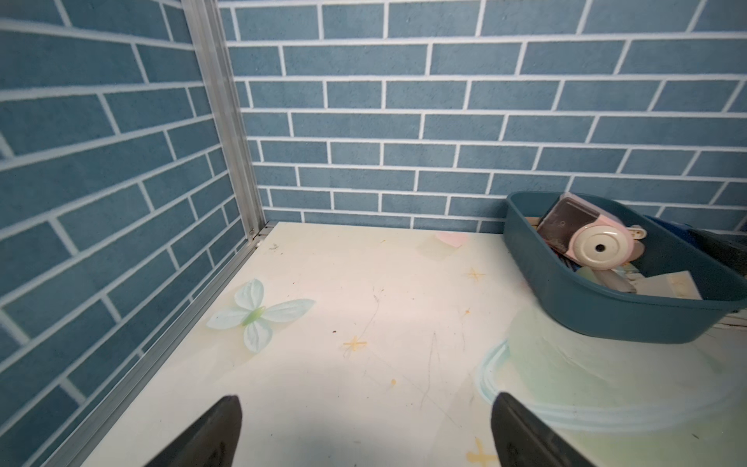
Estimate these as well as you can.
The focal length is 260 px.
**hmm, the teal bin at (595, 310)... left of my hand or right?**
right

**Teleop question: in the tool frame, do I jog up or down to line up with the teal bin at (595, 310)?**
down

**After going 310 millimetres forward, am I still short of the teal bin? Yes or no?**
no

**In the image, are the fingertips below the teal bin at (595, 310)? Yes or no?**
yes

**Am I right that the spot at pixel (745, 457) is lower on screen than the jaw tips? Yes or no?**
yes

